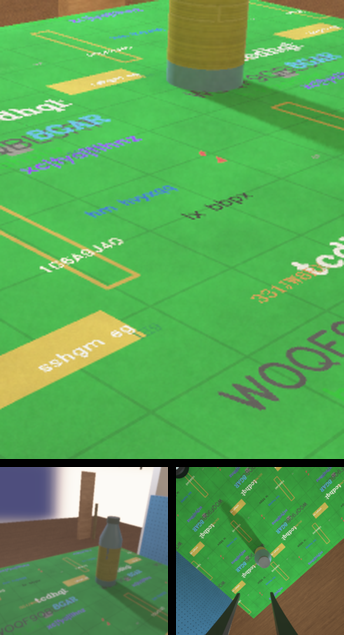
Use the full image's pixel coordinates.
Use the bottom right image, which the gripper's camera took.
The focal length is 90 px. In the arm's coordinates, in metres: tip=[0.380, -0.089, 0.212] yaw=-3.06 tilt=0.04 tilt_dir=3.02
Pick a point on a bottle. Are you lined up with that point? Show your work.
Bottle: pixel (263, 559)
Where the gripper would land: (255, 556)
Gap right in the picture ≈ 0.020 m
Gap up in the picture ≈ 0.025 m, ignoring height (the point only appears below the landing spot because of the viewpoint)
Picture right, in the arm's axes = (cos(yaw), sin(yaw)) = (cos(-3.06), sin(-3.06)) = (-0.997, -0.082)
Picture up, in the arm's axes = (-sin(yaw), cos(yaw)) = (0.082, -0.997)
Move = gap right × picture right + gap up × picture up = 0.020 × (-0.997, -0.082) + 0.025 × (0.082, -0.997) = (-0.018, -0.027) m
New position = tip + move = (0.380, -0.089) + (-0.018, -0.027) = (0.362, -0.116) m
Distance to move = √((-0.018)² + (-0.027)²) = 0.032 m
Lined up (within 0.02 m)? 0.032 ≥ 0.02, so no
